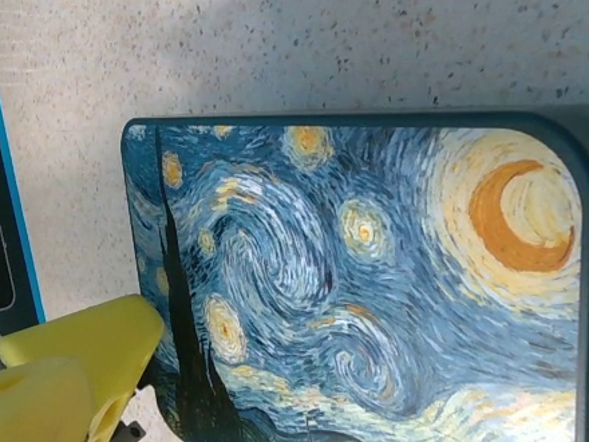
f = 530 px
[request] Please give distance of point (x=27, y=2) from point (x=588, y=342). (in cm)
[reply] Somewhere around 53.2 cm.
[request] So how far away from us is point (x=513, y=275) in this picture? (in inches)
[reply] It's about 3.6 in away.
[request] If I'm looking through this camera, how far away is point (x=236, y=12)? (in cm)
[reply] I'd estimate 25.5 cm.
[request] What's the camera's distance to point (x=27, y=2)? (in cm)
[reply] About 47.6 cm.
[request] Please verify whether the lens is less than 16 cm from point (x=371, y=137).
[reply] Yes.
